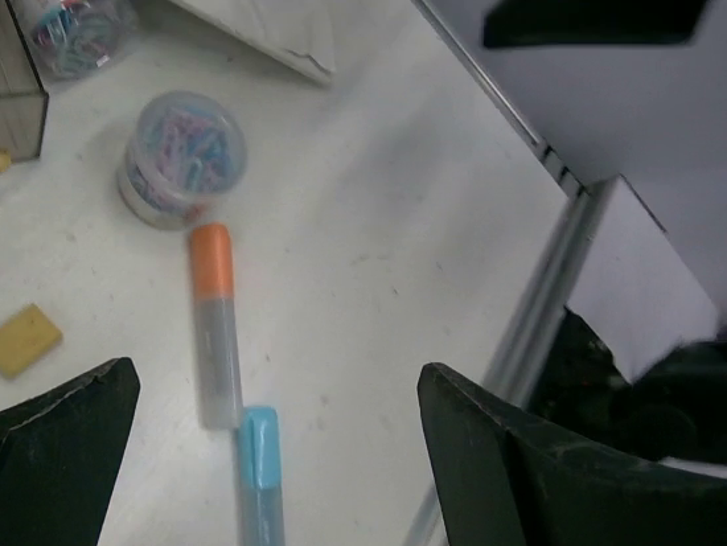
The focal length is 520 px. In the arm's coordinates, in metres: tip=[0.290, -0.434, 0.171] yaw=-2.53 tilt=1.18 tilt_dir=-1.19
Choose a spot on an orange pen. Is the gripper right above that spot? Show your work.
Orange pen: pixel (210, 323)
Going straight down, the gripper lands at: (150, 402)
Error right in the image ≈ 0.027 m
Error up in the image ≈ 0.043 m
Image right, in the arm's axes = (cos(yaw), sin(yaw)) = (cos(-2.53), sin(-2.53)) = (-0.819, -0.574)
Image up, in the arm's axes = (-sin(yaw), cos(yaw)) = (0.574, -0.819)
Move = error right × image right + error up × image up = 0.027 × (-0.819, -0.574) + 0.043 × (0.574, -0.819) = (0.003, -0.051) m
Target = tip + move = (0.290, -0.434) + (0.003, -0.051) = (0.293, -0.485) m
Distance to move = √(0.003² + (-0.051)²) = 0.051 m
Lined up (within 0.02 m)? 0.051 ≥ 0.02, so no
